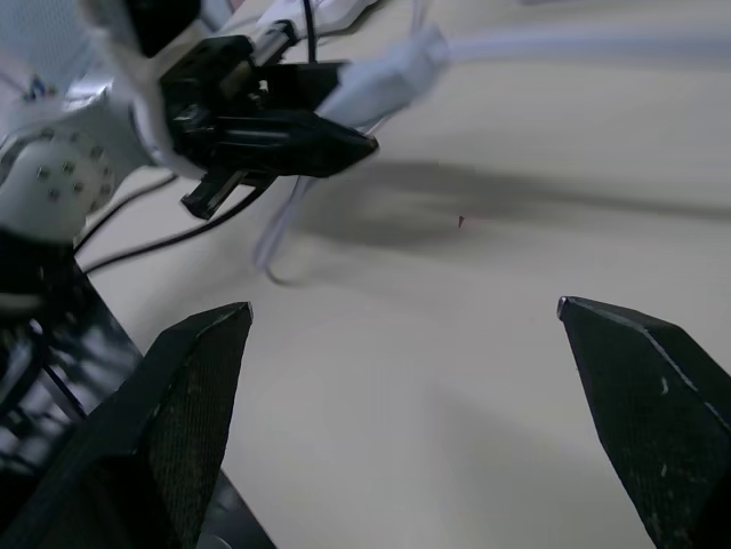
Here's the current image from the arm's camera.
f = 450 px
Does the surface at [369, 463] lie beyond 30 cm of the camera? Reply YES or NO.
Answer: NO
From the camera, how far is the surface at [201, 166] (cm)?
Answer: 20.1 cm
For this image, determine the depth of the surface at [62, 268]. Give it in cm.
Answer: 24.3 cm
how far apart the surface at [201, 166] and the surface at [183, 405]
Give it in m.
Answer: 0.158 m
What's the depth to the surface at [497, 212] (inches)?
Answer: 8.3 in
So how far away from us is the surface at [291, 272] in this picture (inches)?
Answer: 10.3 in
